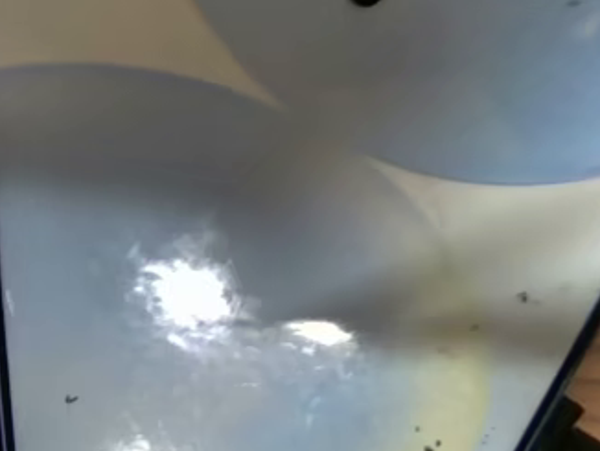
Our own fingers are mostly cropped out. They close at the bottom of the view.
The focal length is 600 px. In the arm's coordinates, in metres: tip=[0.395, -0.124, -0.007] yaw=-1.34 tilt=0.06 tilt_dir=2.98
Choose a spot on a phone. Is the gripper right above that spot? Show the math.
Phone: pixel (345, 124)
Going straight down, the gripper lands at: (227, 448)
Gap right in the picture: about 0.013 m
Gap up in the picture: about 0.055 m
Picture right, in the arm's axes = (cos(yaw), sin(yaw)) = (cos(-1.34), sin(-1.34)) = (0.229, -0.973)
Picture up, in the arm's axes = (-sin(yaw), cos(yaw)) = (0.973, 0.229)
Move = gap right * picture right + gap up * picture up = 0.013 * (0.229, -0.973) + 0.055 * (0.973, 0.229) = (0.056, 0.000) m
Target = tip + move = (0.395, -0.124) + (0.056, 0.000) = (0.451, -0.124) m
Length of the move = sqrt(0.056^2 + 0.000^2) = 0.056 m
Lined up (within 0.02 m)? 0.056 >= 0.02, so no
